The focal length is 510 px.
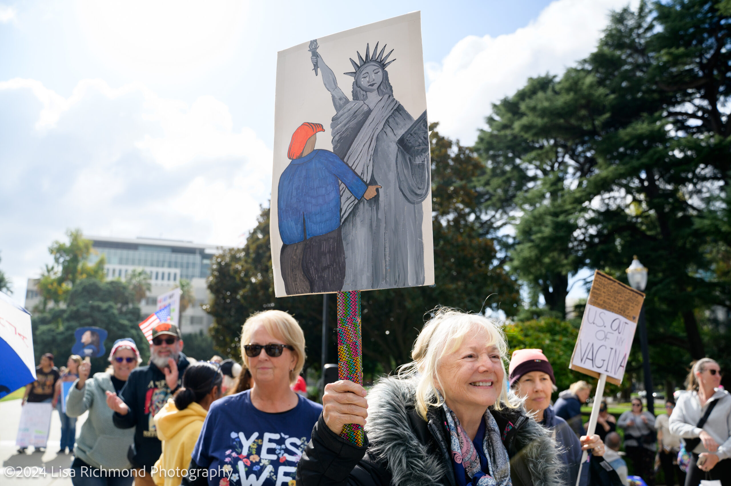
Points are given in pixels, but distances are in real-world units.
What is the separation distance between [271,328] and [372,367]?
74.5ft

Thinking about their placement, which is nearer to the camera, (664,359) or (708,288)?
(708,288)

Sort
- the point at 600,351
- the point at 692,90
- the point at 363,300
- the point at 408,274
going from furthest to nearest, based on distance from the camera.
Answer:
the point at 692,90 > the point at 363,300 > the point at 600,351 > the point at 408,274

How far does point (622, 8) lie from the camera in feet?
73.8

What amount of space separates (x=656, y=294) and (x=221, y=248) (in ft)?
52.9

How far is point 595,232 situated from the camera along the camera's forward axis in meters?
21.0

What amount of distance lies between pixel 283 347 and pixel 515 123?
22407 millimetres

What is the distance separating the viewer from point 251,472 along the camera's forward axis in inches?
92.3

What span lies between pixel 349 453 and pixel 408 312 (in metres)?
15.4

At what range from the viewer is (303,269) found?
6.07 ft

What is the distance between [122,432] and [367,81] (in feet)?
13.0

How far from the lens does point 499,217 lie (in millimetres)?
26453

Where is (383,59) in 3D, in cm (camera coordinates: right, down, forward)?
(6, -66, 184)

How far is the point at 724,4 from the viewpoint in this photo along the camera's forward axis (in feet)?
54.2

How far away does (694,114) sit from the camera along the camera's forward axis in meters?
21.1

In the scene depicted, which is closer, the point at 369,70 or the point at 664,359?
the point at 369,70

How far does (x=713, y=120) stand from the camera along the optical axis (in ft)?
66.5

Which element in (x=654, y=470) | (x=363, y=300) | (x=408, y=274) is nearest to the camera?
(x=408, y=274)

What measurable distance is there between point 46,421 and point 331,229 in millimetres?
10688

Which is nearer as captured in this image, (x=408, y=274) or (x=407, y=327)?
(x=408, y=274)

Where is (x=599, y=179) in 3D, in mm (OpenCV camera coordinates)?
(9084, -2447, 19812)

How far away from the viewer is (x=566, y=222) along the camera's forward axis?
20.1 meters

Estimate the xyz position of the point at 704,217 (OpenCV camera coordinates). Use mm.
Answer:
(11593, -889, 17484)
